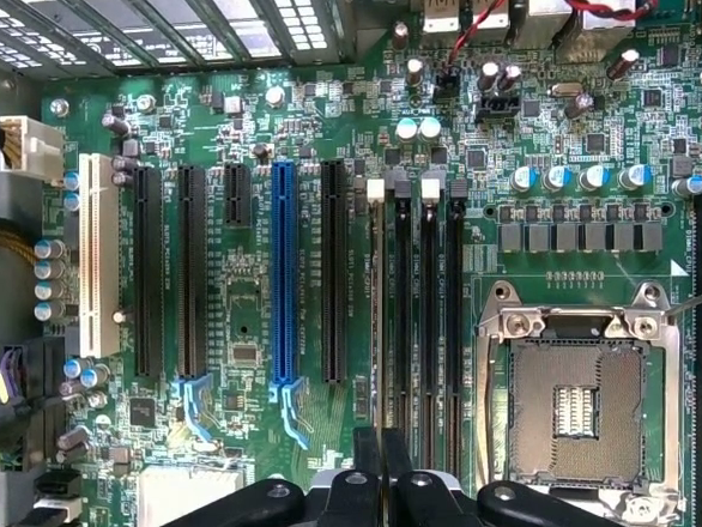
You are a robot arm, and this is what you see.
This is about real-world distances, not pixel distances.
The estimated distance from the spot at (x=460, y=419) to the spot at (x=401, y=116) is 13 centimeters.
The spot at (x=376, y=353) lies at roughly 19 centimeters from the camera.
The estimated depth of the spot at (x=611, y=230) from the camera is 18 centimeters.
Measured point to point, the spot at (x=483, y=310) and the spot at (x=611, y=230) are 6 centimeters apart.
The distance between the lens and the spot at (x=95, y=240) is 19 centimeters.
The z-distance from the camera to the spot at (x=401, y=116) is 20 centimeters.
